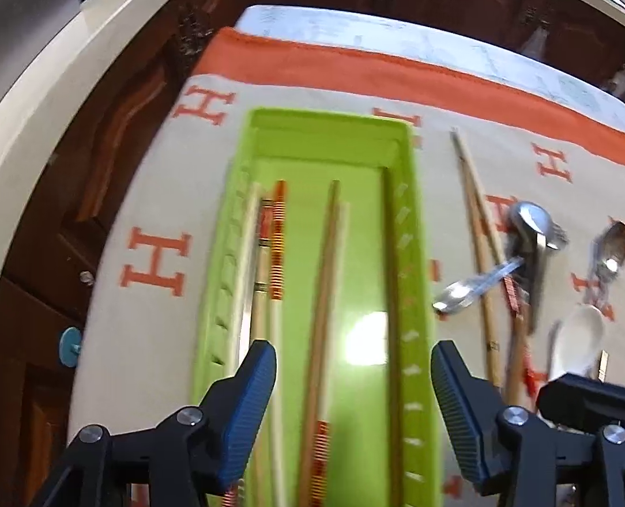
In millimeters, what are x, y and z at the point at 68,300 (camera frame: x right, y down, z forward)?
(-220, 41, 260)

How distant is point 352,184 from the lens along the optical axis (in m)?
0.263

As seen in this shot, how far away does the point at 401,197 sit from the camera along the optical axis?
23.3 centimetres

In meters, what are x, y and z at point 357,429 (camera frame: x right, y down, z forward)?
(0.024, 0.103, 0.187)

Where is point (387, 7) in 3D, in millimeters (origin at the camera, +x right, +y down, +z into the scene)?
(165, -601, 701)

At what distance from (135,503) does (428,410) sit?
183mm

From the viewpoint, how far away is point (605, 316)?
22.6 centimetres

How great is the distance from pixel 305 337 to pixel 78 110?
0.254 meters

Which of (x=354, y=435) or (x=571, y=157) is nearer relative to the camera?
(x=354, y=435)

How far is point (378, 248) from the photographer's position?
24.0 centimetres

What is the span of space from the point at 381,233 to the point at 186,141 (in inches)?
6.78

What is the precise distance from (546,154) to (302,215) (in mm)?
267

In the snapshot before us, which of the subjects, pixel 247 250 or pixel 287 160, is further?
pixel 287 160

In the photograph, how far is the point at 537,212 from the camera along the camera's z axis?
0.246 m

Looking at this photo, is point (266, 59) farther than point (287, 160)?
Yes

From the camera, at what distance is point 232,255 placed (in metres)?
0.210

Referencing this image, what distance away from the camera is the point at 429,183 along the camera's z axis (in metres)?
0.271

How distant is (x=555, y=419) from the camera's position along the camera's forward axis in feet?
0.352

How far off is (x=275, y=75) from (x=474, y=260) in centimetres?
25.2

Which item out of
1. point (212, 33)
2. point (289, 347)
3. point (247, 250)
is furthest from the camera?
point (212, 33)

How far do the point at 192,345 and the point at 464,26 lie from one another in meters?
0.933

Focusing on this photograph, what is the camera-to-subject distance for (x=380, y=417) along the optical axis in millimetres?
191

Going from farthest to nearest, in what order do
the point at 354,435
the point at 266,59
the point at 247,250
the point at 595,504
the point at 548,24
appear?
the point at 548,24 > the point at 266,59 > the point at 247,250 > the point at 354,435 > the point at 595,504
